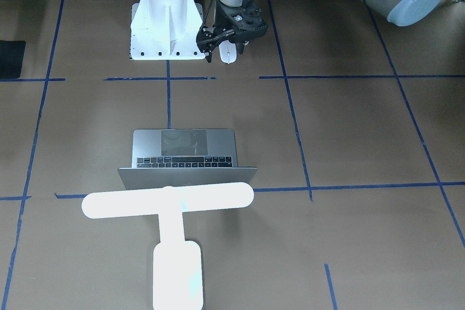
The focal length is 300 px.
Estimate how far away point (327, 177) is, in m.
0.878
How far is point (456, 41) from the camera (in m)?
1.130
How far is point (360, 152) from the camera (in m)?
0.918
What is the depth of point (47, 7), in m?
1.106
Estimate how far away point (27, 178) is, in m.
0.837
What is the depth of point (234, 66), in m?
1.033
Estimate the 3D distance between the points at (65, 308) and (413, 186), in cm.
101.0
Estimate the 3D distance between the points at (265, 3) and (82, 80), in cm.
76.8
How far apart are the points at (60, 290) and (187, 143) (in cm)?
50.6
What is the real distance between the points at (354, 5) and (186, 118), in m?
0.863
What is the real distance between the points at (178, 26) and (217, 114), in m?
0.331
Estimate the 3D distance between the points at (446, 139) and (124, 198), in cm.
105.8
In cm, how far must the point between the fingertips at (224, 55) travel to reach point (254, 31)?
17.2
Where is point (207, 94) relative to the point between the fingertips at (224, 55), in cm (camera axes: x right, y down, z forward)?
-3.3, 6.2, 19.5
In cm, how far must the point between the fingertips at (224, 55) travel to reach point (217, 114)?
21.3
